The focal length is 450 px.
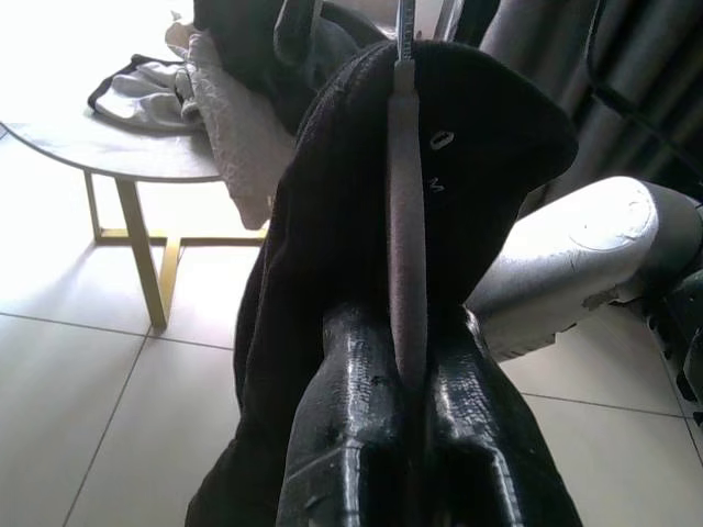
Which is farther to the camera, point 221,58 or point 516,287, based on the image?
point 221,58

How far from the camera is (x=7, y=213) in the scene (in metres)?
1.000

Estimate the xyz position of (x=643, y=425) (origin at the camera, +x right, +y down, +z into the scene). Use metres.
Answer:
(0.598, 0.325, 0.901)

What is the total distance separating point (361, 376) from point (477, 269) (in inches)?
2.43

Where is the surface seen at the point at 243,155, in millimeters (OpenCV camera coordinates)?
(-143, -146, 574)

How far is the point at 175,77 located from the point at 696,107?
3.050ft

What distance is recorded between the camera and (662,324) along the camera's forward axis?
0.261m

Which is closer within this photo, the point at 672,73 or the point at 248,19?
the point at 248,19

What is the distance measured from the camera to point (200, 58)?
0.578 meters

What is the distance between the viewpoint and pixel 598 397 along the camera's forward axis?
922 mm

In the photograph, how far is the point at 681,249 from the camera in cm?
26.0

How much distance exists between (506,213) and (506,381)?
51mm

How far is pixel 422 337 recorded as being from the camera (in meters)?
0.067

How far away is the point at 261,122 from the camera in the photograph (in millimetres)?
578

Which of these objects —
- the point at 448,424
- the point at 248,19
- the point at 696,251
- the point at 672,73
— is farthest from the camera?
the point at 672,73

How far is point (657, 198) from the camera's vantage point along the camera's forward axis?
0.867 feet

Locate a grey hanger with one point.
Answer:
(408,221)

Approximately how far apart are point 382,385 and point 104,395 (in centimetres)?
92.3
